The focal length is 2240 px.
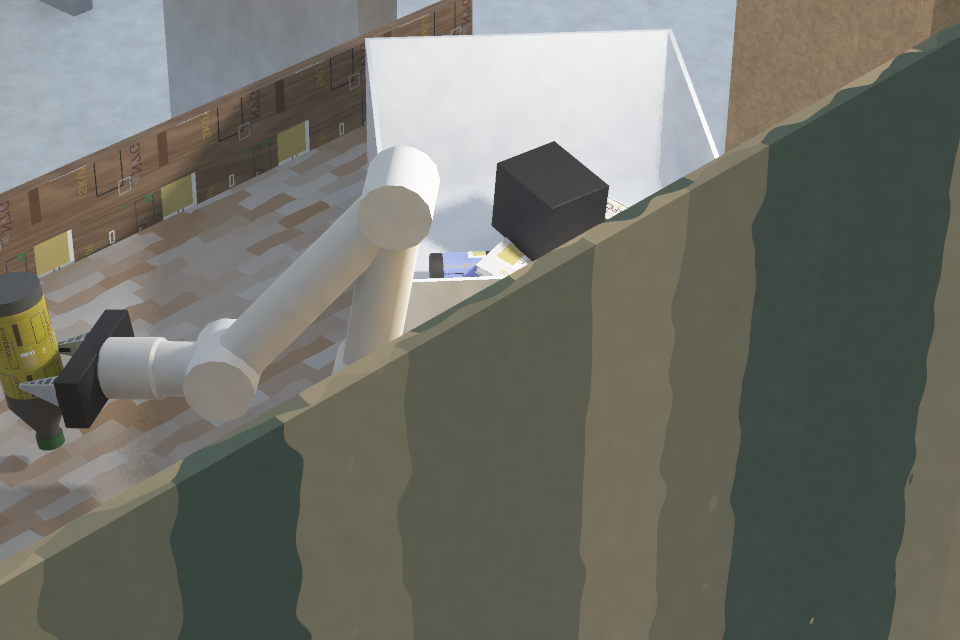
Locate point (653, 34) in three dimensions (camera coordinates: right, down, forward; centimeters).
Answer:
(22.6, -37.2, 292.3)

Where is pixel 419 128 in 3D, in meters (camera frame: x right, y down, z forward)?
(-0.080, -0.253, 2.967)

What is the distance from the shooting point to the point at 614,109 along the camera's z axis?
9.769 ft

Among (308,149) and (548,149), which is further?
(308,149)

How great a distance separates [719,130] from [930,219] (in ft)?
9.363

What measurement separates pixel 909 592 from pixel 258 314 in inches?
34.50

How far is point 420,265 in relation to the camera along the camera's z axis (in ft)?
9.316

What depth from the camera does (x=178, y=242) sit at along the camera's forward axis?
288.6cm

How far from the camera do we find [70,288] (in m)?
2.790

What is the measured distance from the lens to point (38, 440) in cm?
245.9

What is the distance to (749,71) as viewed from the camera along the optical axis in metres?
4.427

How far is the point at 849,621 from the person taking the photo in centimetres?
255.6

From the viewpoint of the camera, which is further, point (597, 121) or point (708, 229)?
point (597, 121)

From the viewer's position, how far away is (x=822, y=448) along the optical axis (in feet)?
7.656

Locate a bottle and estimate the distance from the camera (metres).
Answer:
[28, 355], 2.379 metres

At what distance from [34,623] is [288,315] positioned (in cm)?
80.9

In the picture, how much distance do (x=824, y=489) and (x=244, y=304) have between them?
0.787 meters
